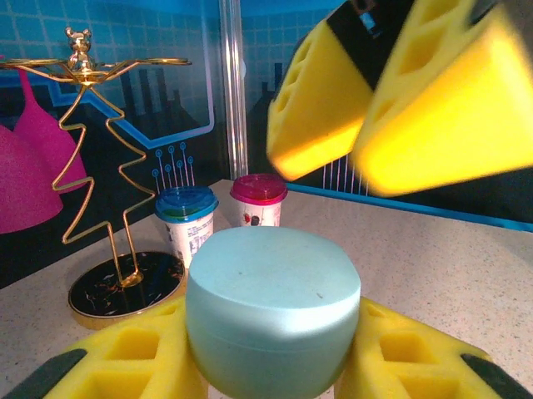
If the camera had to face away from the lid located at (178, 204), which way would it rotate, left or right? right
If you faced the camera, which of your ears, right or left, would be farther from the lid? left
